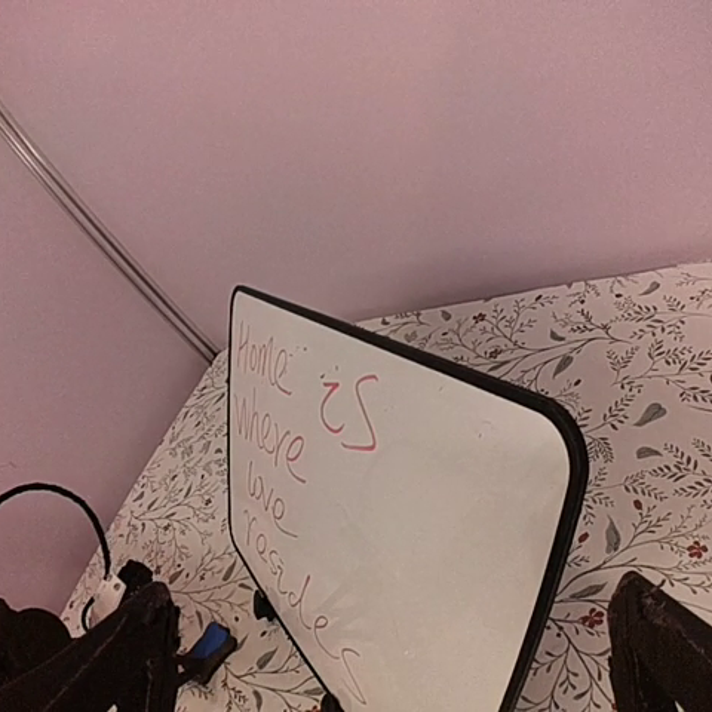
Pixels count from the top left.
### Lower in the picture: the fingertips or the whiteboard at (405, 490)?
the fingertips

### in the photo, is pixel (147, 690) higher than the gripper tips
no

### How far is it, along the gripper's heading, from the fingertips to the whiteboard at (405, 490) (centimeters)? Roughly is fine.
13

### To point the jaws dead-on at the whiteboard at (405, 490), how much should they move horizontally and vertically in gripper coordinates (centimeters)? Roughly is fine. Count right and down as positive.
1, 8

